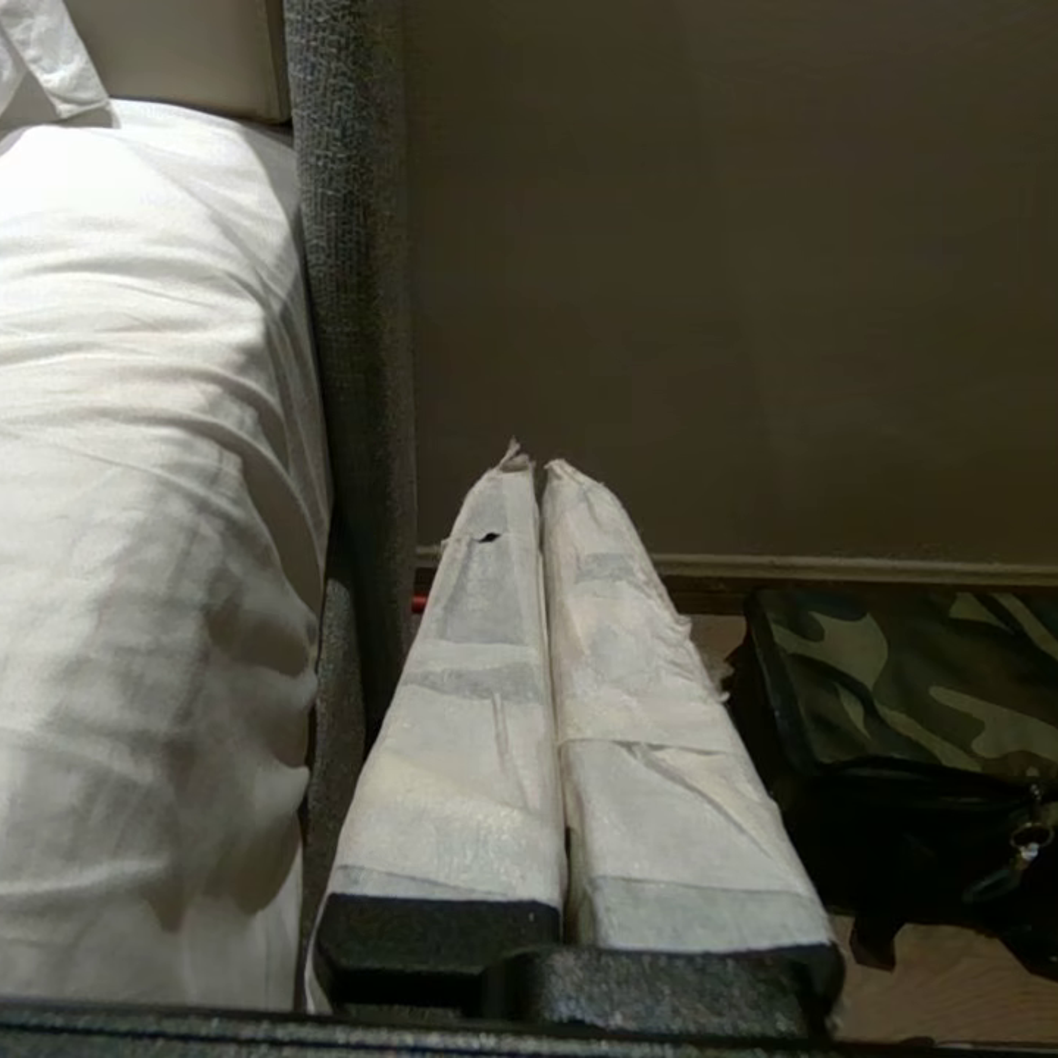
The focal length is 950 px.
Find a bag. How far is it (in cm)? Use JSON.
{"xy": [969, 736], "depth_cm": 71.4}
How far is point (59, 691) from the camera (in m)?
0.262
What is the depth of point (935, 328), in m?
0.817
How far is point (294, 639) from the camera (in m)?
0.465
